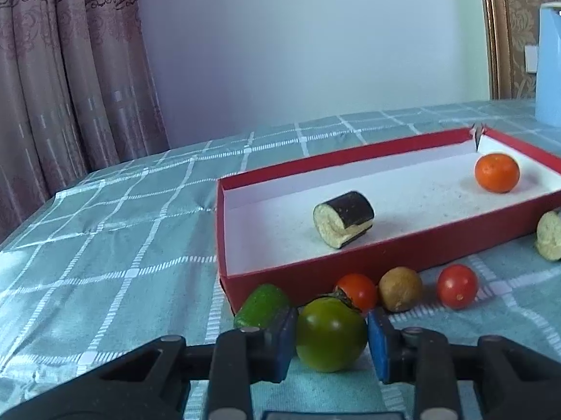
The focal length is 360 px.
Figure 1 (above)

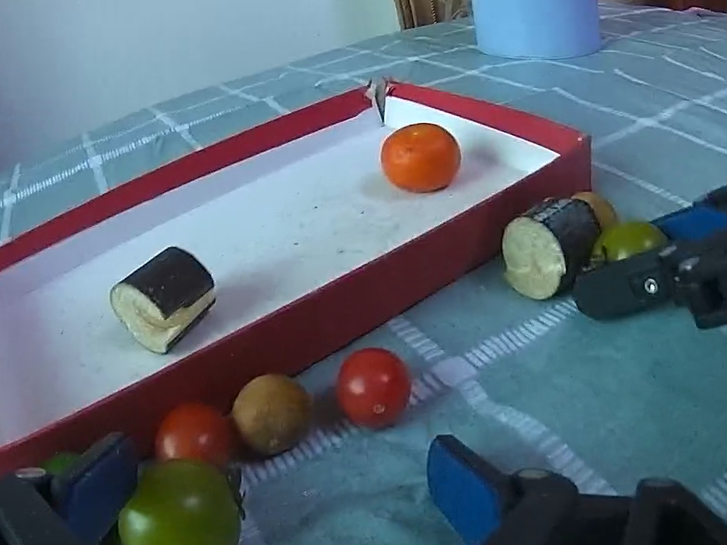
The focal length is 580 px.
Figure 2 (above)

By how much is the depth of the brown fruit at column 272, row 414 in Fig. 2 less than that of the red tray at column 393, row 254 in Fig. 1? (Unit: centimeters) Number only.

3.7

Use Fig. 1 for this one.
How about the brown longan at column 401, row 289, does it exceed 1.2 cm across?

yes

